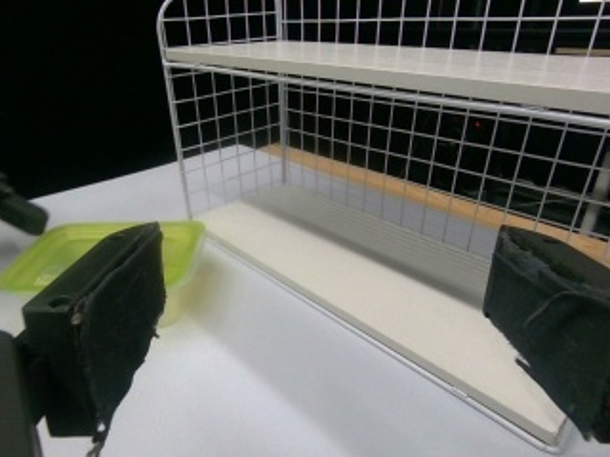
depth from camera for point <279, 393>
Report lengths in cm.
28.2 centimetres
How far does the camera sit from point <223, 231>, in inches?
17.9 inches
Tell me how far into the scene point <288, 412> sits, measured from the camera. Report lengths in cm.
26.9 centimetres
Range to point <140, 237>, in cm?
8.6 centimetres
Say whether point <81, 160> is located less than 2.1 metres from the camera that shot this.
yes
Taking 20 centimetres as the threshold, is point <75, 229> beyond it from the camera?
yes
